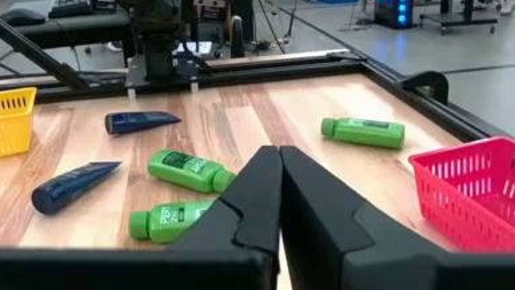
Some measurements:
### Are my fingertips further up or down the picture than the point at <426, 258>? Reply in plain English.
The fingertips are further up in the picture.

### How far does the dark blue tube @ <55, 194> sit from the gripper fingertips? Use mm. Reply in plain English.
I'd put it at 381 mm.

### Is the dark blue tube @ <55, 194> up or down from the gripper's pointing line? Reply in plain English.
Move the gripper down.

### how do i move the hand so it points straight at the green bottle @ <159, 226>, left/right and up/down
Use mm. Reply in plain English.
I'd say 79 mm left and 188 mm down.

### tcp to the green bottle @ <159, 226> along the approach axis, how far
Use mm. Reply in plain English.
About 213 mm, forward only.

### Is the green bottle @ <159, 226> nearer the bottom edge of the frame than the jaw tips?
Yes.

